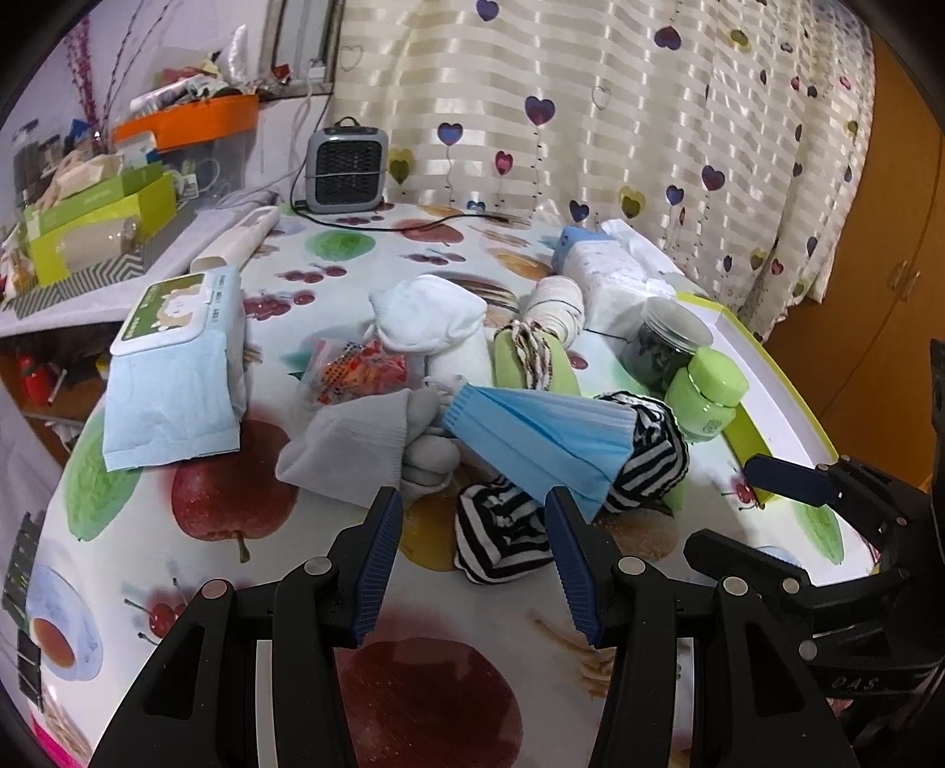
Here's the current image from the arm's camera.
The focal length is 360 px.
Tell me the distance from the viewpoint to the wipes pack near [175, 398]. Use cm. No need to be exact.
I'd estimate 14 centimeters.

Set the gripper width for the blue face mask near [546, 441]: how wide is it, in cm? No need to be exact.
4 centimeters

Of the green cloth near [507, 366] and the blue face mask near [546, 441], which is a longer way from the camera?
The green cloth lies farther out.

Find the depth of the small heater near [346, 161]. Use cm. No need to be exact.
I'd estimate 40 centimeters.

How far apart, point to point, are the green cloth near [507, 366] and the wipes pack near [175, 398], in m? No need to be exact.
approx 0.19 meters

